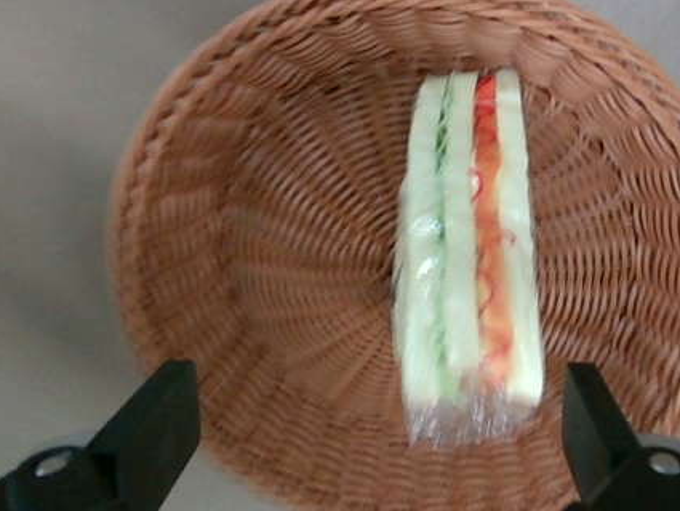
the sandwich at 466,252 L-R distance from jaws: right by 26 mm
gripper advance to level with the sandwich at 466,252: 77 mm
